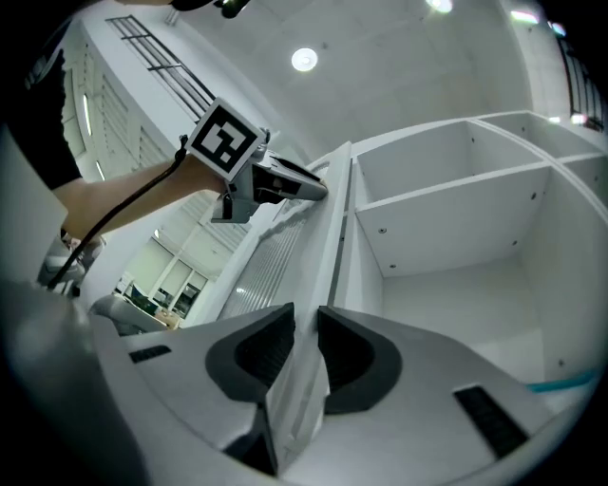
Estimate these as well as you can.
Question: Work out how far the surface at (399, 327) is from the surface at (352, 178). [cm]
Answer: 34.0 cm

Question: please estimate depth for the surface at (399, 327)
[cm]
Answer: 6.4 cm

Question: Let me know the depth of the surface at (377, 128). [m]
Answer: 3.123 m

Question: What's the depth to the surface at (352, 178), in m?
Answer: 0.334 m

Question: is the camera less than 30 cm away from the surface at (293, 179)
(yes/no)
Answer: yes

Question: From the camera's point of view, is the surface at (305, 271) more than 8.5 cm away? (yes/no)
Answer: yes

